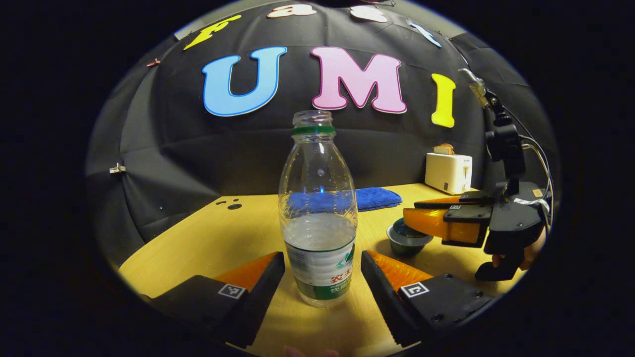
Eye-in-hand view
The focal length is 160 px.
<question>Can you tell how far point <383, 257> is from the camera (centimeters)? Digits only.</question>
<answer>12</answer>
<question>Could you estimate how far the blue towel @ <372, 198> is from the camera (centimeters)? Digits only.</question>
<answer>45</answer>
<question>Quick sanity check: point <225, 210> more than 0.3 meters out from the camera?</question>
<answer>yes</answer>
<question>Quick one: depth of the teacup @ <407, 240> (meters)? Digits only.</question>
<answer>0.20</answer>
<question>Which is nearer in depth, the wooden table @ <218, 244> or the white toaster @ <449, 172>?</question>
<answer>wooden table</answer>
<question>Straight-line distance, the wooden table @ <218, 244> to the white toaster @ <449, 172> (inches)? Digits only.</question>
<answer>30</answer>
